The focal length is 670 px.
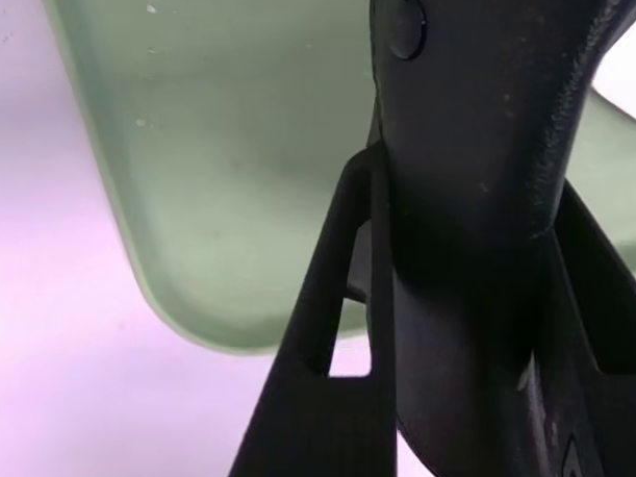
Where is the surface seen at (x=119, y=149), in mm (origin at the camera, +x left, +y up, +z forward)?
(61, 28, 217)

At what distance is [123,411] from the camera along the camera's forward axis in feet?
0.82

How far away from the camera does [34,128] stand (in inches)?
8.47

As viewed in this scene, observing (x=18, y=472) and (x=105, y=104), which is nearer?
(x=105, y=104)

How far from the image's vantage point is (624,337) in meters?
0.08

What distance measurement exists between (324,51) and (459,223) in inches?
4.60

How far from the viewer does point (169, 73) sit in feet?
0.67

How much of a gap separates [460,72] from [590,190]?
0.14 metres

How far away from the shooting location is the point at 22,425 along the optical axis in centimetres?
25.3

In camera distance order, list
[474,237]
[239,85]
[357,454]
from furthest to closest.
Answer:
[239,85], [474,237], [357,454]

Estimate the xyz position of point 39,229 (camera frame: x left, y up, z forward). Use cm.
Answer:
(8.9, 0.3, 22.7)

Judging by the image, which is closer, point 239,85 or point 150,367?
point 239,85

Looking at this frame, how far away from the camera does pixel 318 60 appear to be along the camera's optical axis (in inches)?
7.94

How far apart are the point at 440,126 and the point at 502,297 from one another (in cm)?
2.8

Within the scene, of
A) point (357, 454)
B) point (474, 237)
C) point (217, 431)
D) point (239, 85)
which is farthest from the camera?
point (217, 431)

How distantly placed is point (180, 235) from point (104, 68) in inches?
2.22

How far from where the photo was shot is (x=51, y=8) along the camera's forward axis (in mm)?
202

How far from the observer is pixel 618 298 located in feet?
0.29

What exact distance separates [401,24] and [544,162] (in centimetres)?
2.9

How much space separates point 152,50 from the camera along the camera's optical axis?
7.98 inches

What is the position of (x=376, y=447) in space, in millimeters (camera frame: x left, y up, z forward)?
(-6, -22, 72)

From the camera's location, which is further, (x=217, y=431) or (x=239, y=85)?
(x=217, y=431)

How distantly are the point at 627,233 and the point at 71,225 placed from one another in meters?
0.18
